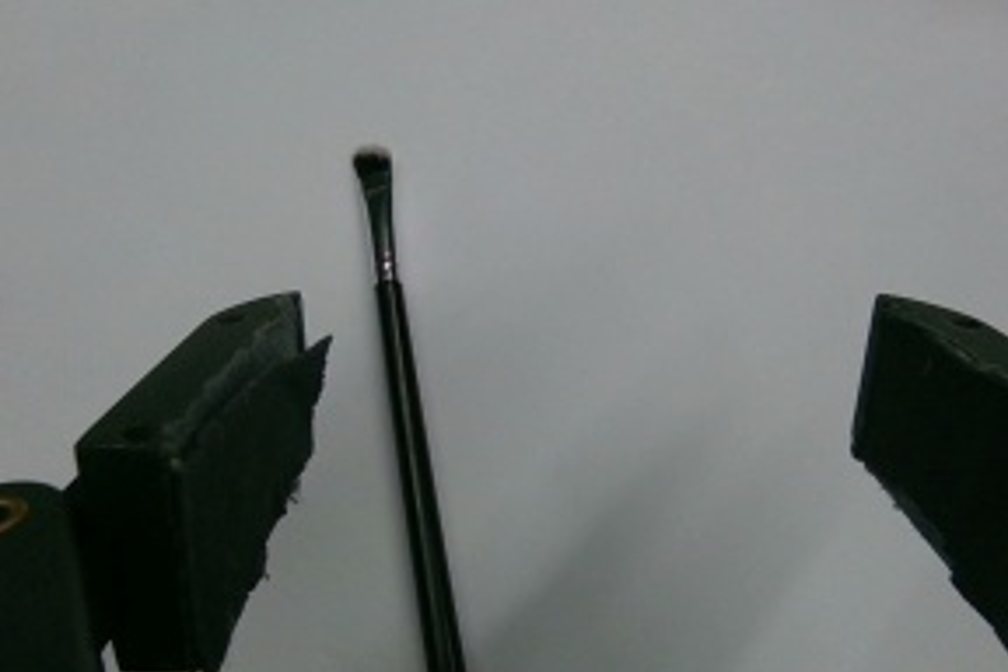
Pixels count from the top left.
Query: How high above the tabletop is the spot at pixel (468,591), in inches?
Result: 0.0 inches
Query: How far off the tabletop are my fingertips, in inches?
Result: 2.9 inches
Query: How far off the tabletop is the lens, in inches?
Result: 6.7 inches
